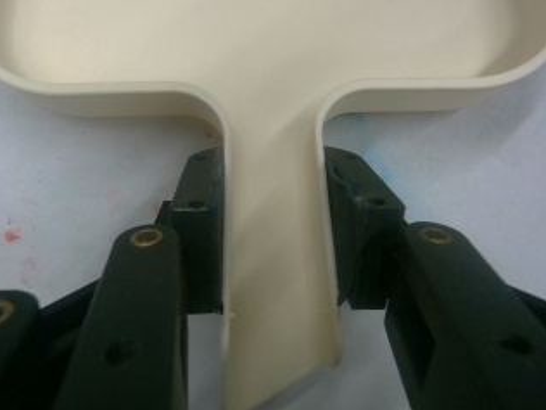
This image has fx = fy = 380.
What's the depth of pixel column 137, row 109 in this frame?
Answer:
4.0 inches.
Pixel column 50, row 326 or the handle at pixel column 275, row 256, which one's closer?
Answer:
Pixel column 50, row 326.
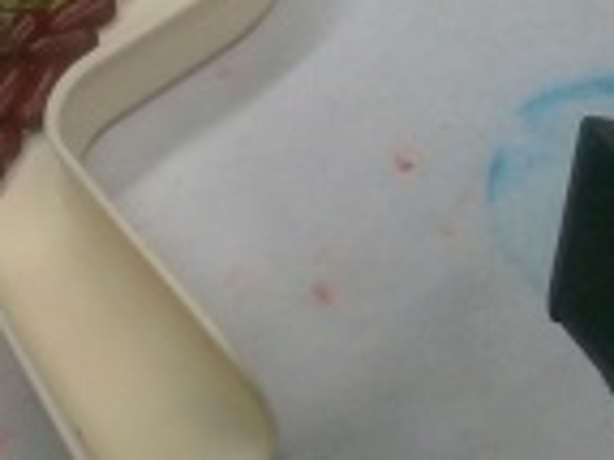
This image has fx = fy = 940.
What's the depth of the dustpan handle at pixel column 130, row 376 in this frame?
Answer:
6.0 inches.
